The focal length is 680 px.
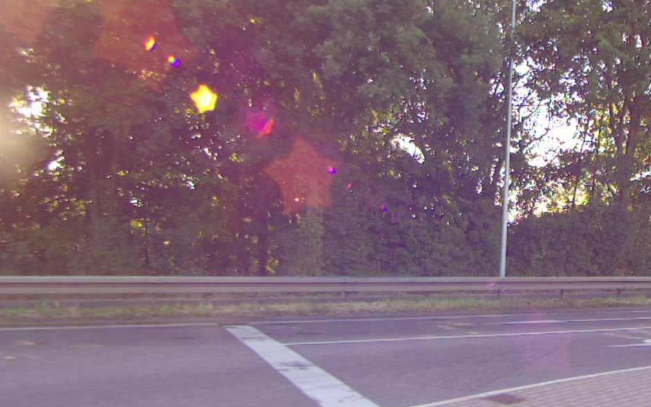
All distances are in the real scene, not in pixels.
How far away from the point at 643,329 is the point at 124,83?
1202 cm

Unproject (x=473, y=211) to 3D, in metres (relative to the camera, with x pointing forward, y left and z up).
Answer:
(20.08, -4.45, -0.24)

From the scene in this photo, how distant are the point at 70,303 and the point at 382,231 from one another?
857 centimetres

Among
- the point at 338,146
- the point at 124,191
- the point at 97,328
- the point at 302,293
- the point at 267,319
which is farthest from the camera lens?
the point at 338,146

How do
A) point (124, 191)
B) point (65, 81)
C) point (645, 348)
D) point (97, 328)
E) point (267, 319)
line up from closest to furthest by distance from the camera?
point (645, 348)
point (97, 328)
point (267, 319)
point (65, 81)
point (124, 191)

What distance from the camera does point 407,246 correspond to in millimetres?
19330

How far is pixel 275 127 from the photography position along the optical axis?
19.0 m

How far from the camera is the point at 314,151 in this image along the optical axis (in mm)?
17568

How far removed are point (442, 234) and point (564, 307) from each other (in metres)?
4.87

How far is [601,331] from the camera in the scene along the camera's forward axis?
1097 cm

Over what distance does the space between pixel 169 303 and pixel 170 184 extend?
5867 millimetres

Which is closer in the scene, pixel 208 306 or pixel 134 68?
pixel 208 306

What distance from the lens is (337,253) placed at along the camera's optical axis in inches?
731

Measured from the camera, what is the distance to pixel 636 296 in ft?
55.9

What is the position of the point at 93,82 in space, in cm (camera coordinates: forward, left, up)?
(1648, 506, 256)

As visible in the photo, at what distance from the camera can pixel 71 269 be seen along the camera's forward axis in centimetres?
1657

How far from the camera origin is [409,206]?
1958 cm

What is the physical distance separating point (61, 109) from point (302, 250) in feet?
21.2

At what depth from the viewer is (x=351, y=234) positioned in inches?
735

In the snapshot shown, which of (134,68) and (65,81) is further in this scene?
(134,68)

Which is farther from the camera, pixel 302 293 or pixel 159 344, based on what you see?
pixel 302 293

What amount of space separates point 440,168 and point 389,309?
18.5 ft

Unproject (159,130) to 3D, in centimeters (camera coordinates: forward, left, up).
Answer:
(1606, 359, 154)
